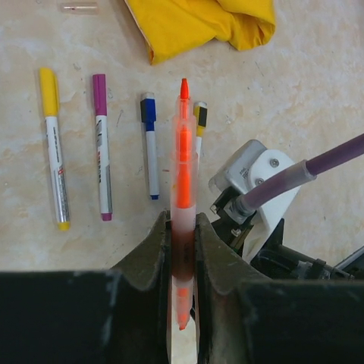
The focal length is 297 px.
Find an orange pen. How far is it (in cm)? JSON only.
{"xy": [183, 145], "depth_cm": 9.5}
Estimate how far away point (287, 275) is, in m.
0.210
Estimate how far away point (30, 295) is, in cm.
3.4
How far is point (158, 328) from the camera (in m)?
0.075
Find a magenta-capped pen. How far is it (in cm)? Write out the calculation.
Position in the image: (102, 148)
Edges: (98, 73), (105, 220)
Apparent size = √((105 - 98)² + (220 - 73)²) = 147 px
Actual size ≈ 13.8 cm
Distance = focal length · actual size / apparent size = 297 · 13.8 / 147 = 27.9 cm
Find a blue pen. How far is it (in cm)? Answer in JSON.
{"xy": [150, 145], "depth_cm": 30.6}
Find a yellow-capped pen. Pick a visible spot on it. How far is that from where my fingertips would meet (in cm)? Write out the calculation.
Where the fingertips would meet: pixel (185, 220), depth ≈ 14.9 cm
Yellow-capped pen: pixel (55, 148), depth ≈ 25.4 cm
Forward = object depth - fingertip depth = 25.4 - 14.9 = 10.5 cm
Right of the fingertips ≈ -11.2 cm
Down from the fingertips ≈ -4.9 cm
Straight-line distance = √(forward² + right² + down²) = √(10.5² + (-11.2)² + (-4.9)²) = 16.1 cm
